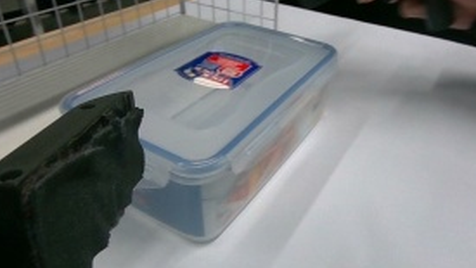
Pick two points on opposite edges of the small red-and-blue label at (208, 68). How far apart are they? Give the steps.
True size: about 5.1 cm
Opposite edges: (185, 64), (250, 75)
Apparent size = sqrt((250 - 185)^2 + (75 - 64)^2) = 66 px
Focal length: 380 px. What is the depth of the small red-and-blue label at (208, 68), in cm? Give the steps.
Depth = focal length * true size / apparent size = 380 * 5.1 / 66 = 29.4 cm
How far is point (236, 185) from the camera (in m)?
0.228
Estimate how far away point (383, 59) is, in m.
0.479
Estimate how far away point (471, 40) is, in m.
0.552
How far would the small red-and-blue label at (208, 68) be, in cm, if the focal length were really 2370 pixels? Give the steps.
Depth = focal length * true size / apparent size = 2370 * 5.1 / 66 = 183.1 cm
